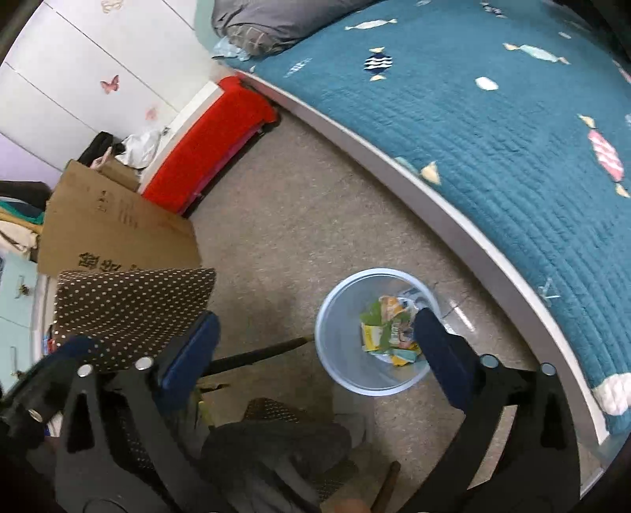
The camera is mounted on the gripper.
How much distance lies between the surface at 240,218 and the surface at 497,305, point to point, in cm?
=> Looks like 106.9 centimeters.
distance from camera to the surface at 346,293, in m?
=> Depth: 0.505 meters.
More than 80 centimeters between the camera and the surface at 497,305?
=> No.
